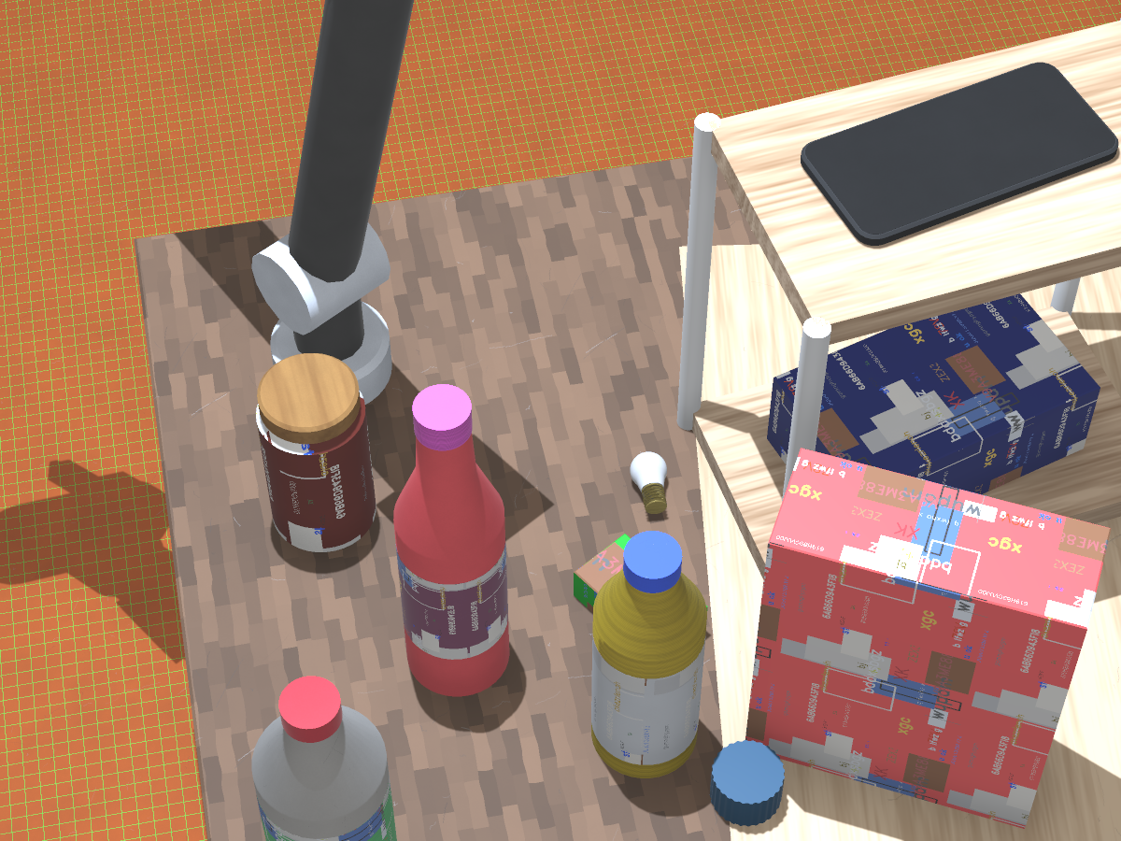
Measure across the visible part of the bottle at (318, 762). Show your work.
Physical size ≈ 6.7 cm
Edges: (252, 770), (386, 754)
Size in pixels = sqrt((386 - 252)^2 + (770 - 754)^2) = 135 px
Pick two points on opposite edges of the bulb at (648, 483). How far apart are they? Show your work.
Physical size ≈ 3.8 cm
Edges: (648, 451), (648, 512)
Size in pixels = 512 - 451 = 61 px
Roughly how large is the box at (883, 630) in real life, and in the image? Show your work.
Physical size ≈ 16.0 cm
Edges: (761, 599), (1070, 679)
Size in pixels = sqrt((1070 - 761)^2 + (679 - 599)^2) = 319 px
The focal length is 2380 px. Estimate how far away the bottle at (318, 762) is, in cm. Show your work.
Distance from the camera = focal length * physical size / size in pixels = 2380 * 6.7 / 135 = 118.1 cm
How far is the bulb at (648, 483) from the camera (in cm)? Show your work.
Distance from the camera = focal length * physical size / size in pixels = 2380 * 3.8 / 61 = 148.3 cm
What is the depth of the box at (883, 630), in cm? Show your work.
Distance from the camera = focal length * physical size / size in pixels = 2380 * 16.0 / 319 = 119.4 cm
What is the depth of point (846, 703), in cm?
127.6
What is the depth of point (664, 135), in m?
2.601
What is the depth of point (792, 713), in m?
1.301
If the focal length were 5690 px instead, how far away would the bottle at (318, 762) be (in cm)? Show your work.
Distance from the camera = focal length * physical size / size in pixels = 5690 * 6.7 / 135 = 282.4 cm
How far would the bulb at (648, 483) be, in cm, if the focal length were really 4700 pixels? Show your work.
Distance from the camera = focal length * physical size / size in pixels = 4700 * 3.8 / 61 = 292.8 cm
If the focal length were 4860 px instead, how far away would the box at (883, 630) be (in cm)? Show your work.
Distance from the camera = focal length * physical size / size in pixels = 4860 * 16.0 / 319 = 243.8 cm
